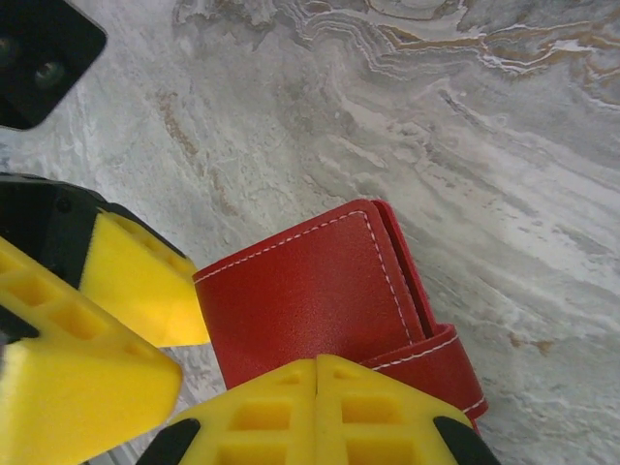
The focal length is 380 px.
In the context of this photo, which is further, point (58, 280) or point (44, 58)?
point (44, 58)

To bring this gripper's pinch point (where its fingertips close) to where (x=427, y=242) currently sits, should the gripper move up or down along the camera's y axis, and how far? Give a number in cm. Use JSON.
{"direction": "up", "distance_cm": 3.2}

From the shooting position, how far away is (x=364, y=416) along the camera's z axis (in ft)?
0.237

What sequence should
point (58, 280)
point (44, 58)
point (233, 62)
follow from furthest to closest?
point (233, 62) → point (44, 58) → point (58, 280)

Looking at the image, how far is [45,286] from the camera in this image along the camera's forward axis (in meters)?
0.088

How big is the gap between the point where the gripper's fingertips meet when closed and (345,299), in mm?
21

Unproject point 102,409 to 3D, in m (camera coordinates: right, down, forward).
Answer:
(-0.045, 0.038, 0.081)

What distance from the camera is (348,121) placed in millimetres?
161

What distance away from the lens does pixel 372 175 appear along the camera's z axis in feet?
0.498

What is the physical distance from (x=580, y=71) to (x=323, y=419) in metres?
0.122

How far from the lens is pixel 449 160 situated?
13.3cm

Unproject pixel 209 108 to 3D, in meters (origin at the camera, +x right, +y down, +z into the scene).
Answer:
(-0.060, -0.073, 0.221)

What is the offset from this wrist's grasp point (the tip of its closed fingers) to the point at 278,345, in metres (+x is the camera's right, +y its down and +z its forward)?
(-0.011, -0.002, 0.018)

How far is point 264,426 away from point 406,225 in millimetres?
91

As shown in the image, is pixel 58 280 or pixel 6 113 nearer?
pixel 58 280

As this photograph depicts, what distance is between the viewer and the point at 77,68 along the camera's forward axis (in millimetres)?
125

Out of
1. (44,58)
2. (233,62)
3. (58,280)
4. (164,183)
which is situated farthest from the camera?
(164,183)

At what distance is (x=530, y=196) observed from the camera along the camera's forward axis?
4.61 inches

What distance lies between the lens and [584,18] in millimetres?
113

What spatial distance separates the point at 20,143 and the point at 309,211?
440mm

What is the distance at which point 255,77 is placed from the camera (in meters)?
0.200

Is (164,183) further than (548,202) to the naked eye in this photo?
Yes

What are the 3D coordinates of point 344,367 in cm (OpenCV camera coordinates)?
(0.7, 3.0, 8.3)

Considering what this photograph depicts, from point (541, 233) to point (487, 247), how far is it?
16mm

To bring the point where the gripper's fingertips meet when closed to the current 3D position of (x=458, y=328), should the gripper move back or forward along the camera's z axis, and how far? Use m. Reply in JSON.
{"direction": "forward", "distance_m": 0.033}

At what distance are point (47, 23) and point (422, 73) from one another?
12.2cm

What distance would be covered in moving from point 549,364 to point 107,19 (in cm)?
39.3
